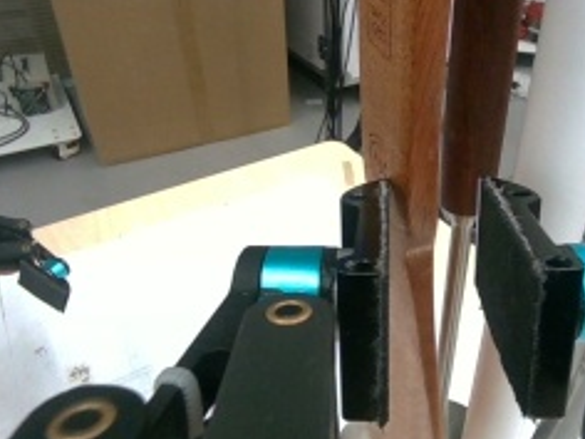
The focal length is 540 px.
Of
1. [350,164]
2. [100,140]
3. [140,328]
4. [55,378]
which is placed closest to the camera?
[55,378]

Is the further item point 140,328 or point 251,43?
point 251,43

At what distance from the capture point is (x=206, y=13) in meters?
1.910

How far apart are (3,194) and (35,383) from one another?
1.621 meters

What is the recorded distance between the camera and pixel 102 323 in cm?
55.2

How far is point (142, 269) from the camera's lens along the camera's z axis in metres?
0.612

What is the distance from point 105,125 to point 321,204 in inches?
58.48

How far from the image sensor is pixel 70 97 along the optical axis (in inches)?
95.37

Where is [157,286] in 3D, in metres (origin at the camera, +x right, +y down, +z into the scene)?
(-0.136, 0.069, 0.589)

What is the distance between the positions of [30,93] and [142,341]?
1.963m

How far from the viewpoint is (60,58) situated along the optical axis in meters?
2.572

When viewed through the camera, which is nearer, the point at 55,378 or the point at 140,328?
the point at 55,378

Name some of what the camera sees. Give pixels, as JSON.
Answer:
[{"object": "light wooden flat spatula", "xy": [405, 58]}]

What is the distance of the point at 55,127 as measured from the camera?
84.05 inches

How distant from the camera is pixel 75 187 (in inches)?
76.92

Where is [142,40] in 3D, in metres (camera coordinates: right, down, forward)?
(-0.487, -0.595, 1.872)

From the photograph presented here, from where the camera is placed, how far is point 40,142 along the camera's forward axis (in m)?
2.047

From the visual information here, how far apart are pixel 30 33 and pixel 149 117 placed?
854mm
